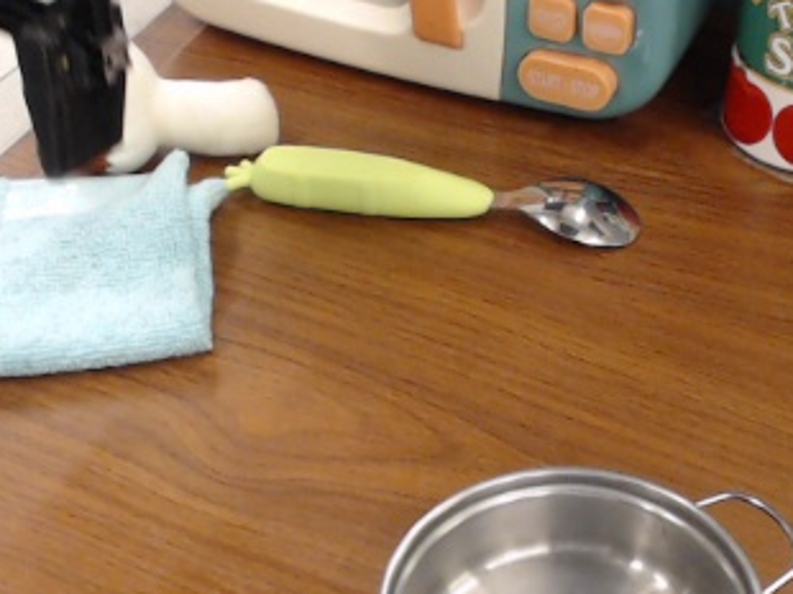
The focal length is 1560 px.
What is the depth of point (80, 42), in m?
0.426
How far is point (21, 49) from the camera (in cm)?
42.8
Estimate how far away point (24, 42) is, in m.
0.426
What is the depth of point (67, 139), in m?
0.444
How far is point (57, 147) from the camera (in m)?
0.445
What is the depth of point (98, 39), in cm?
42.5
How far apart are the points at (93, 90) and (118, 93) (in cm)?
0.8
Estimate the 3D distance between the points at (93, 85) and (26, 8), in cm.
2.8
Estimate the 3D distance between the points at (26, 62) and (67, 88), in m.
0.013
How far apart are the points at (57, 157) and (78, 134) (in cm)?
1.2
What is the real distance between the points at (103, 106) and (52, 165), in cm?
2.4
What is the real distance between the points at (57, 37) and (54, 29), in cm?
0.2
